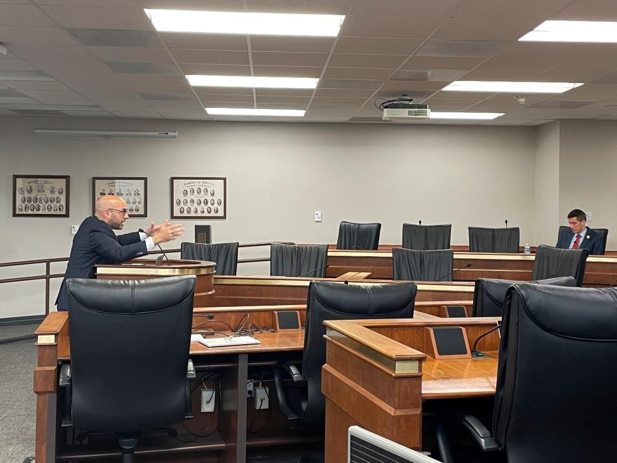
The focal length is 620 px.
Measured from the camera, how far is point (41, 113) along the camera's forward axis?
848cm

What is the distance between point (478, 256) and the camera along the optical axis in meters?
7.00

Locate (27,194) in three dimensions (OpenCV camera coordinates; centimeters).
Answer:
(-394, -51, 874)

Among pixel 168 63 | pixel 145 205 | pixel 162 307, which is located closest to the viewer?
pixel 162 307

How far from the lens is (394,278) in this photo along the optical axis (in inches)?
226

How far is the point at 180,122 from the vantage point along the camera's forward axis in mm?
9039

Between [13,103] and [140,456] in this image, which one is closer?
[140,456]

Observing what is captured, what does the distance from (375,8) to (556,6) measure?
3.84 feet

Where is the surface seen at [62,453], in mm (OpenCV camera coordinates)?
(-1237, 1116, 3131)

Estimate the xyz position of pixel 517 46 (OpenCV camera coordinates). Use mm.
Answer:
(1666, -1479, 4984)

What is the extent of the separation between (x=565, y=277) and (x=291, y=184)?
639 centimetres

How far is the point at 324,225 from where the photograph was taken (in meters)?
9.27

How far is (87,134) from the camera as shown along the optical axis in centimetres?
875

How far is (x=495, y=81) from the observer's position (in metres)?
6.28

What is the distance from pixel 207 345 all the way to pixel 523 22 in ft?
10.2

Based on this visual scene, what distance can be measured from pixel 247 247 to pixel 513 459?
293 inches

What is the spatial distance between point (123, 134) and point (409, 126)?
4187 mm

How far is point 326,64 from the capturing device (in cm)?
555

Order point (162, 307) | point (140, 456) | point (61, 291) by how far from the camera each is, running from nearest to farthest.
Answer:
point (162, 307)
point (140, 456)
point (61, 291)

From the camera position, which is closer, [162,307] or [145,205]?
[162,307]

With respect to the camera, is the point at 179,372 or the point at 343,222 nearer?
the point at 179,372

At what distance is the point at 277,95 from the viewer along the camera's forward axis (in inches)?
277

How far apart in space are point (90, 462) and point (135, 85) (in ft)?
14.1
